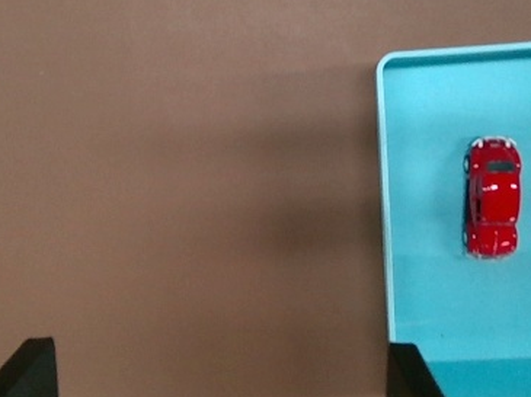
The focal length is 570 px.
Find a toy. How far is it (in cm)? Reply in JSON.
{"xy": [490, 163], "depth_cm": 49.3}
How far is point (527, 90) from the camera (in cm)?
51.1
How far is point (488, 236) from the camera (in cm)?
50.3
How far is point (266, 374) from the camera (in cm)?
58.1
